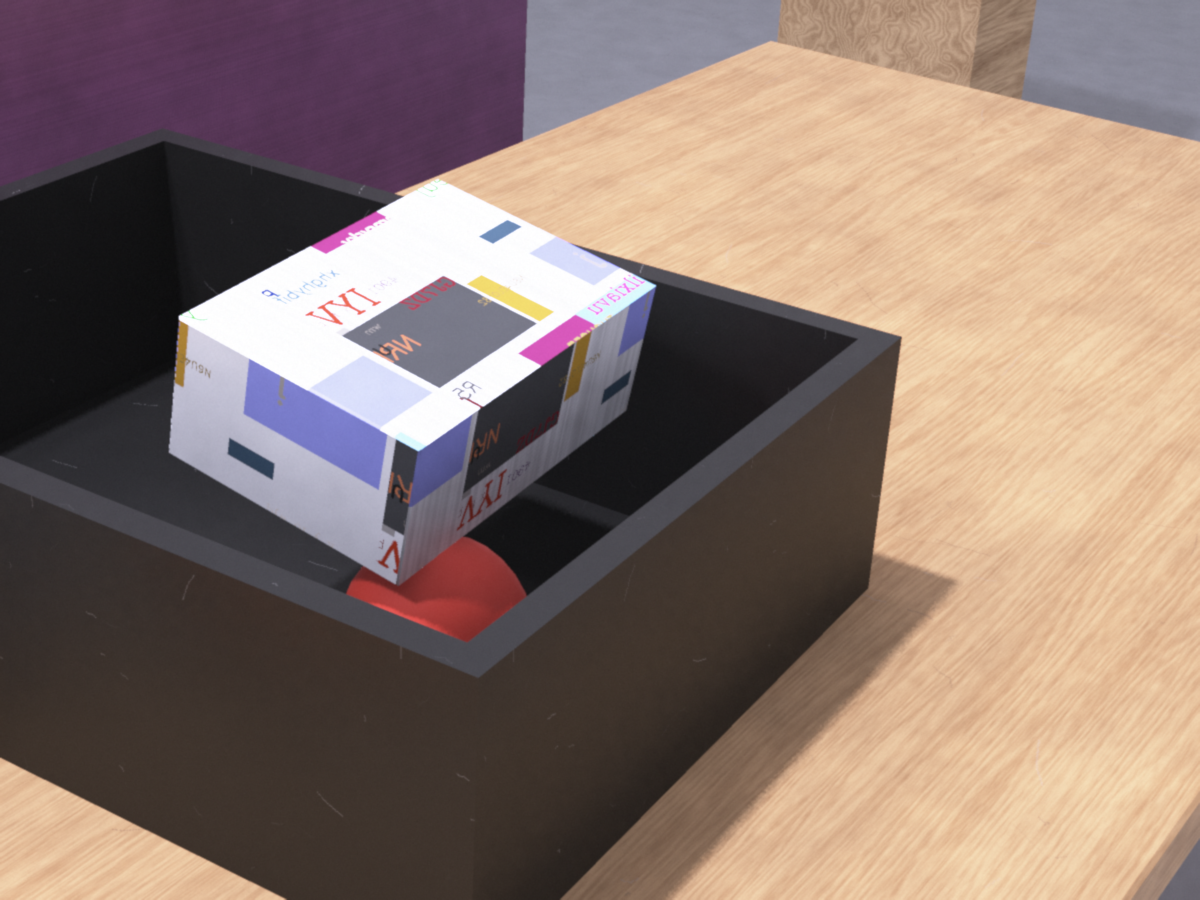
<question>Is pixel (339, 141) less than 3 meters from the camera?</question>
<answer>Yep</answer>
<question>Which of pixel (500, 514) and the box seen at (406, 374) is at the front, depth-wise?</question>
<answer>The box seen at (406, 374)</answer>
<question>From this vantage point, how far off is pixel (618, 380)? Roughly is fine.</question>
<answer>0.80 meters</answer>
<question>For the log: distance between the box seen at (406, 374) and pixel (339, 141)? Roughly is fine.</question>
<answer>0.93 meters</answer>
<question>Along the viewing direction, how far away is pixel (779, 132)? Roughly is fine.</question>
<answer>1.40 meters</answer>
